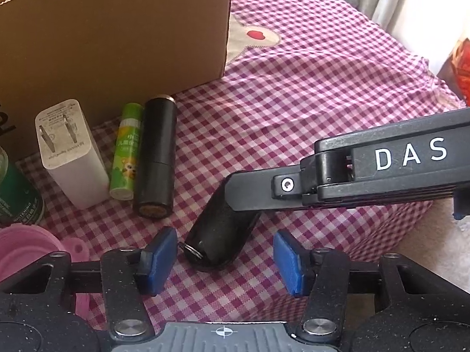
Determine the physical width of the black cylinder near 155,178. Give it in centimeters. Roughly is fine. Leave out the unit. Answer: 2
